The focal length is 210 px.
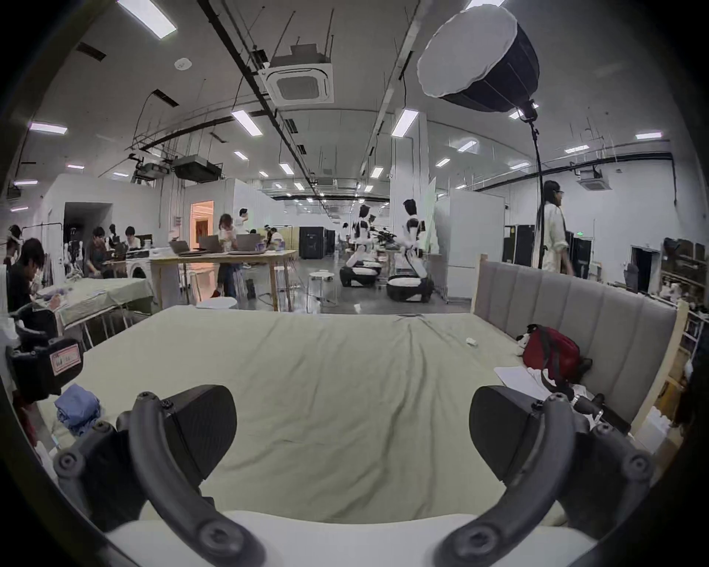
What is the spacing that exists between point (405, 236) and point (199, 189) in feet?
23.426

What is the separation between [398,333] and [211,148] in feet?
28.214

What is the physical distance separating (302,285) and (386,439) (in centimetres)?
371.2

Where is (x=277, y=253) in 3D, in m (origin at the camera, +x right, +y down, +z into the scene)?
(-0.779, -0.310, 2.020)

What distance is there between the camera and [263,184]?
7279 mm

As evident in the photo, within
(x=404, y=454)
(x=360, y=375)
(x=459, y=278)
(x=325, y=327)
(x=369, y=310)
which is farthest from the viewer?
(x=459, y=278)

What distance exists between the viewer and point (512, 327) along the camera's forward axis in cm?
81.6

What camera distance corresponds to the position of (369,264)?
4.292 meters

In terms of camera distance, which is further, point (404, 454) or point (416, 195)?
point (416, 195)

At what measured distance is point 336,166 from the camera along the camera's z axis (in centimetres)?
760.6

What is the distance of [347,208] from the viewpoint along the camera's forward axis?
7770mm

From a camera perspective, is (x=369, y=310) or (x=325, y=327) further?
(x=369, y=310)

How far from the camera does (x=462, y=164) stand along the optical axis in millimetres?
6544

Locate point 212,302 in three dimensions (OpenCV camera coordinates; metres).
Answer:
(-1.001, 0.130, 1.259)

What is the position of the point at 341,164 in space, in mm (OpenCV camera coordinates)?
(-512, -4762, 7531)

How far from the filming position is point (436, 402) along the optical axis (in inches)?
19.04

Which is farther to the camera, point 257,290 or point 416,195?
point 416,195

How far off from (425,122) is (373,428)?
23.666ft

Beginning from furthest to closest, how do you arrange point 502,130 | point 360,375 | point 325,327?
point 502,130
point 325,327
point 360,375

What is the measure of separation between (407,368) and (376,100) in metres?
6.403

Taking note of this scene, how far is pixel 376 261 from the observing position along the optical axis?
434.7 centimetres

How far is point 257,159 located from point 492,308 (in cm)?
849.5

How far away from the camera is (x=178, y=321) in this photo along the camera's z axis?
33.78 inches
